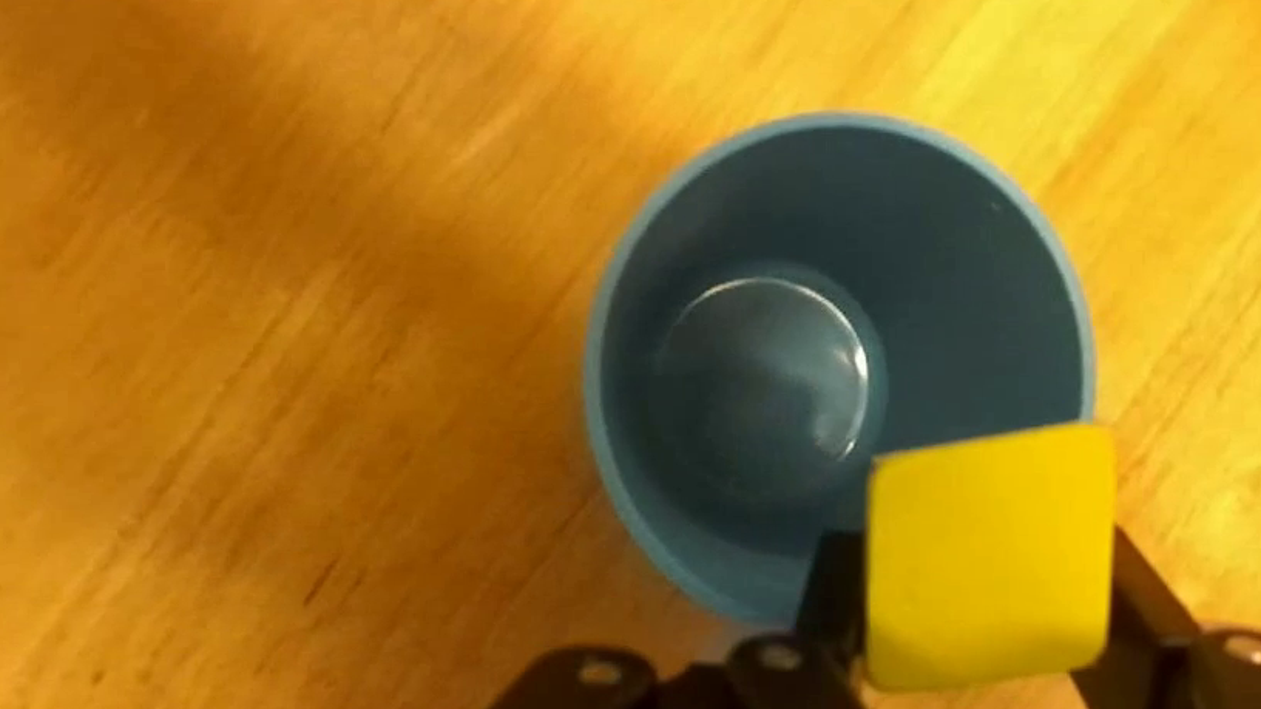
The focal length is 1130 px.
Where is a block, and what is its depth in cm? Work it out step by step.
Pixel: (993, 556)
Opposite edges: (863, 557), (1113, 557)
Apparent size = 1113 - 863 = 250 px
Real size ≈ 3.0 cm
Distance = focal length × real size / apparent size = 1130 × 3.0 / 250 = 13.6 cm
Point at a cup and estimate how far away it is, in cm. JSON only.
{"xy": [979, 247], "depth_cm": 18.1}
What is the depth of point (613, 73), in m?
0.243
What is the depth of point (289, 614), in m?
0.242
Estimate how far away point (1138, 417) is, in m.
0.259
